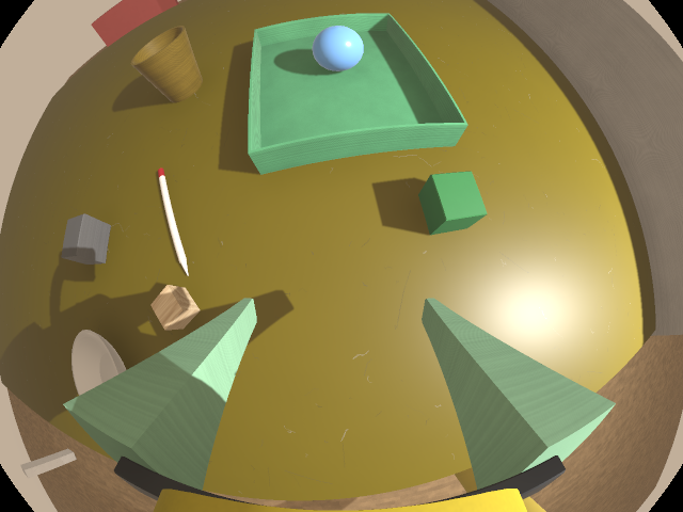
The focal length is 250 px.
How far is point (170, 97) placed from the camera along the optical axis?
0.743 ft

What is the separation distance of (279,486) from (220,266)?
0.687ft

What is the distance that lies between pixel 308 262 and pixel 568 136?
398 millimetres

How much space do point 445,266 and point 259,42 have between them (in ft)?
1.217

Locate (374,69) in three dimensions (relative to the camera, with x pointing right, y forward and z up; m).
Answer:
(0.038, 0.234, 0.219)

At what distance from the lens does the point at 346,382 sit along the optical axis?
0.173 meters

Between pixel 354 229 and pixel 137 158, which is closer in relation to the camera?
pixel 354 229

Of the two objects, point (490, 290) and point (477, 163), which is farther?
point (477, 163)

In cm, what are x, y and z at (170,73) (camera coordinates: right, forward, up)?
(-20.2, 18.7, 21.6)

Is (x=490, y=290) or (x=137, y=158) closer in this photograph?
(x=490, y=290)

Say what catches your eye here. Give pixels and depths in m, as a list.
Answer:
- bowl (93, 361): 0.164 m
- cube (451, 202): 0.162 m
- tray (344, 96): 0.224 m
- cup (170, 64): 0.176 m
- pen (172, 221): 0.196 m
- ball (337, 48): 0.189 m

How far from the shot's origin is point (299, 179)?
207 millimetres

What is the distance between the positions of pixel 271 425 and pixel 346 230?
17.2 centimetres

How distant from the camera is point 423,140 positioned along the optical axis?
0.654 ft

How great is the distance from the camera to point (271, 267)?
0.630 feet

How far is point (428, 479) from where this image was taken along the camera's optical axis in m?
0.150

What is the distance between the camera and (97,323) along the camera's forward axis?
0.596 feet

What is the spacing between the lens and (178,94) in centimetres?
22.5
